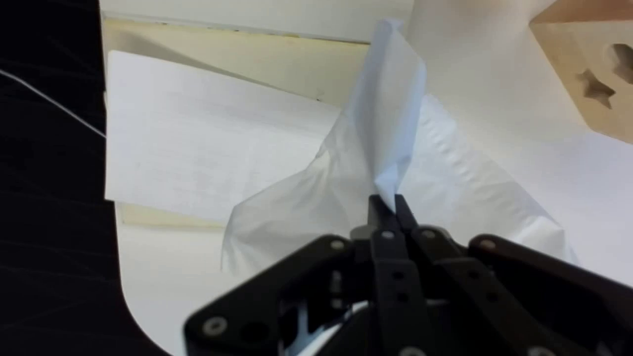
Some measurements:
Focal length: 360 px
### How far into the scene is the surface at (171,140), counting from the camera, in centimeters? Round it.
33 centimeters

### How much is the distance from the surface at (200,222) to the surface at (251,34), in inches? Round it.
8 inches

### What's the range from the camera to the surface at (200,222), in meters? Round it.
0.38 meters

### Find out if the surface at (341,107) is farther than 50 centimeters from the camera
no

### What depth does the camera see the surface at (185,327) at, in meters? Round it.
0.08 meters

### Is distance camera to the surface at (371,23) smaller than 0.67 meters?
yes

